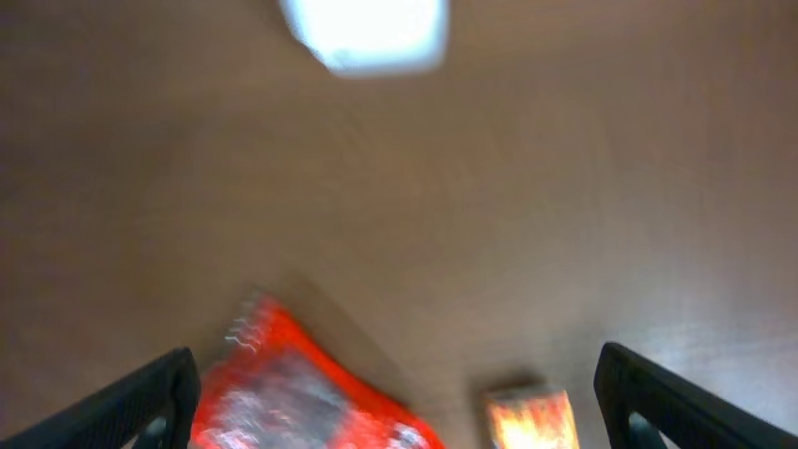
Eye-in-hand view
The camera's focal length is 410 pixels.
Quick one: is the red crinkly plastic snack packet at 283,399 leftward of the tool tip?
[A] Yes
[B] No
A
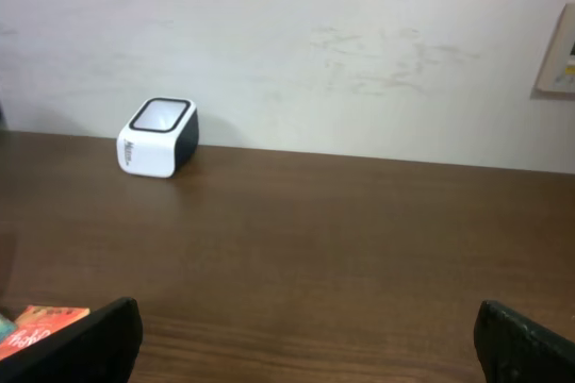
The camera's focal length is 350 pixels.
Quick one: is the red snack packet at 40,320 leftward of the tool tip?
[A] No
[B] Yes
B
